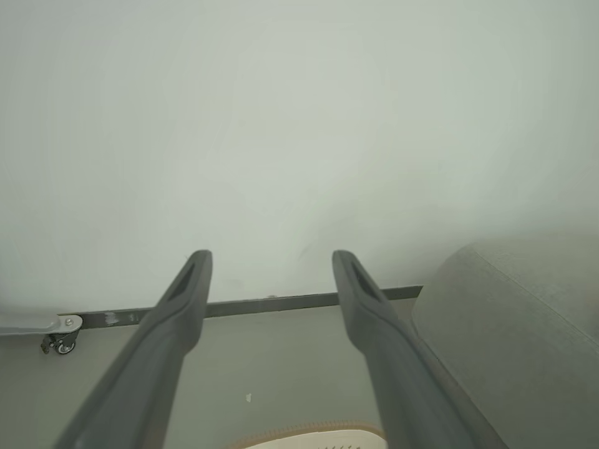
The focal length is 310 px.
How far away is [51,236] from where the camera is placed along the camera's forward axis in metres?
0.539

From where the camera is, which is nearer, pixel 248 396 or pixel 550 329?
pixel 550 329

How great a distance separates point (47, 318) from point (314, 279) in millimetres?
590

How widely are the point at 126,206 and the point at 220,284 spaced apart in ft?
0.896

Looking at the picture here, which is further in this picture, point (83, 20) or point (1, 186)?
point (1, 186)

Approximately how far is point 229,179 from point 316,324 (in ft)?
1.416

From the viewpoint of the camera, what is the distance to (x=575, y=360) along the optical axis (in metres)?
0.414

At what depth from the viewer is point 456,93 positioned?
0.645m

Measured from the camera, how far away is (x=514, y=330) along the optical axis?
488mm

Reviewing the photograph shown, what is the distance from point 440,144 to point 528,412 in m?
0.515

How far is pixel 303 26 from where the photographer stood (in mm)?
500

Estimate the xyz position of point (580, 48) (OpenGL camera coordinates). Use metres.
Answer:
(0.620, 0.387, -0.665)

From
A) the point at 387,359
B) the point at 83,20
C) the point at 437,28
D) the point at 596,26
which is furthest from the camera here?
the point at 596,26

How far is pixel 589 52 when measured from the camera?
0.677 m

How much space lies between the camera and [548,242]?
59.4cm

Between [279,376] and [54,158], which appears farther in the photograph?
[279,376]

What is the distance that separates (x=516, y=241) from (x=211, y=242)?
0.607m

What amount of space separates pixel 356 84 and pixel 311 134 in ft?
0.404

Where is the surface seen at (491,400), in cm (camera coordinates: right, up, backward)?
(31.4, -28.8, -51.3)

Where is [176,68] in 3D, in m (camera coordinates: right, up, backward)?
(-0.198, 0.252, -0.474)

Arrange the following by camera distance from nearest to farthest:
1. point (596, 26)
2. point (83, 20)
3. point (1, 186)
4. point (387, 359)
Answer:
point (387, 359) < point (83, 20) < point (1, 186) < point (596, 26)

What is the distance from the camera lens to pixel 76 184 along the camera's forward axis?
510 mm

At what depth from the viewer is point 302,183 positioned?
2.132 feet
